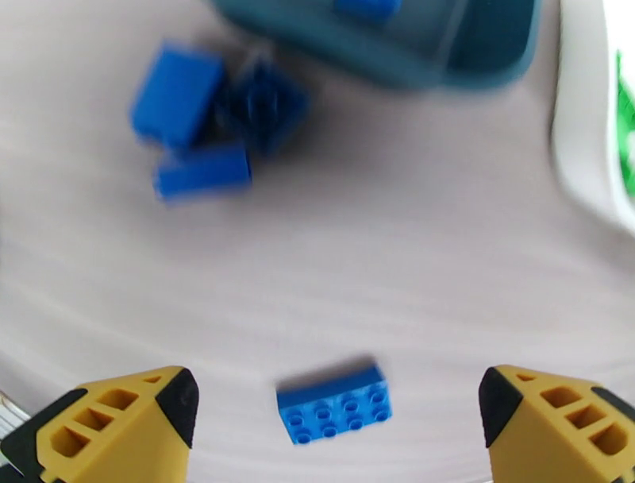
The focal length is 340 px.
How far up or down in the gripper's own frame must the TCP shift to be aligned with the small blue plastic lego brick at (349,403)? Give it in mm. The gripper should go 73 millimeters down.
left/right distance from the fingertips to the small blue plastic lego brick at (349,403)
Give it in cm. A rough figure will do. 1 centimeter right, more or less.
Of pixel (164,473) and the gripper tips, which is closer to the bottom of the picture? Pixel (164,473) is closer to the bottom edge than the gripper tips.
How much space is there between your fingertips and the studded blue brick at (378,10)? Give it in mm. I'd put it at 172 millimeters.
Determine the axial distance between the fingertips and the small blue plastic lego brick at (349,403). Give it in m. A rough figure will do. Approximately 0.05 meters.
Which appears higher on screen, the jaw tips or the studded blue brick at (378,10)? The studded blue brick at (378,10) is higher in the photo.
